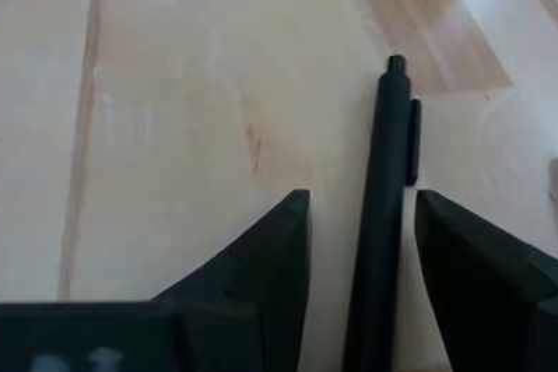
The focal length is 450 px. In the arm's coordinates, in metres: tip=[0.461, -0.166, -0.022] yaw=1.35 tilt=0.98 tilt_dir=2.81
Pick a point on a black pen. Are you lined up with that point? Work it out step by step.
Black pen: at (379, 213)
Where the gripper would land if lowered vertically: (362, 211)
Error right in the image ≈ 0.004 m
Error up in the image ≈ 0.000 m
Image right, in the arm's axes = (cos(yaw), sin(yaw)) = (cos(1.35), sin(1.35)) = (0.219, 0.976)
Image up, in the arm's axes = (-sin(yaw), cos(yaw)) = (-0.976, 0.219)
Move = error right · image right + error up · image up = 0.004 · (0.219, 0.976) + 0.000 · (-0.976, 0.219) = (0.001, 0.004) m
Goal = tip + move = (0.461, -0.166) + (0.001, 0.004) = (0.462, -0.162) m
Length of the move = √(0.001² + 0.004²) = 0.004 m
Lined up (within 0.02 m)? 0.004 < 0.02, so yes
